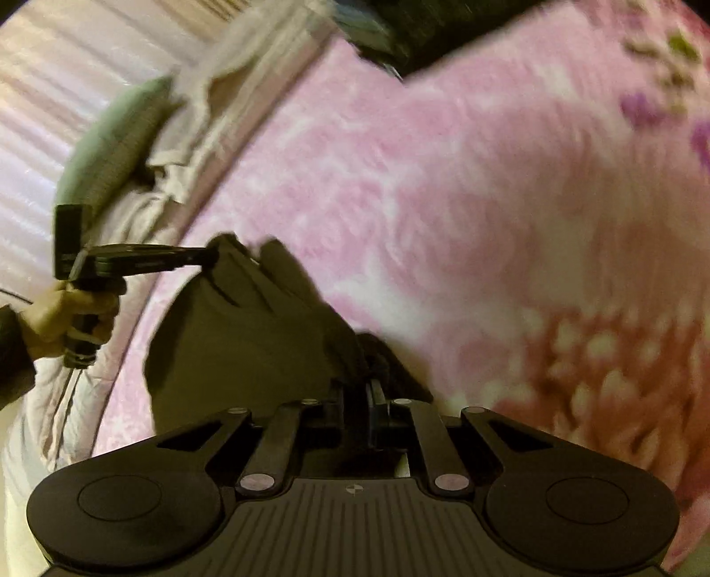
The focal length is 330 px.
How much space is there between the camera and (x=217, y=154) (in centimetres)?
54.1

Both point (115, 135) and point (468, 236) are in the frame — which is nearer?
point (468, 236)

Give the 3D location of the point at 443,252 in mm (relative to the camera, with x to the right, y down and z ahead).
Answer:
(72, -42, 233)

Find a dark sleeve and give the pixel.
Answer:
[11, 354]

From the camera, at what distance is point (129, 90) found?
0.444 m

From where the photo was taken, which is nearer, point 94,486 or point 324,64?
point 94,486

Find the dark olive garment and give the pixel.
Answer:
[248, 337]

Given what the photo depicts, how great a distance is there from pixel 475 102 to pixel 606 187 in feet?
0.560

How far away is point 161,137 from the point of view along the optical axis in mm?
510

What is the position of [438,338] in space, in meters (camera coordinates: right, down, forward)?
(0.061, 0.020, 0.212)

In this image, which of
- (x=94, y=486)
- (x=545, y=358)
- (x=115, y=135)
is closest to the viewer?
(x=94, y=486)

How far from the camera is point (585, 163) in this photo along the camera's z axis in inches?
7.10

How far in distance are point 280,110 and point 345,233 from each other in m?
0.439

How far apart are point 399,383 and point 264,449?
0.490ft

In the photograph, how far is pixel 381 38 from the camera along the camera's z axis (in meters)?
0.323

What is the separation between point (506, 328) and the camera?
0.610 feet

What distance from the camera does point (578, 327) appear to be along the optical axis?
156 millimetres

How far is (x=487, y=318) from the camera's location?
19.6 centimetres

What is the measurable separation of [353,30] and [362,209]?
347 millimetres
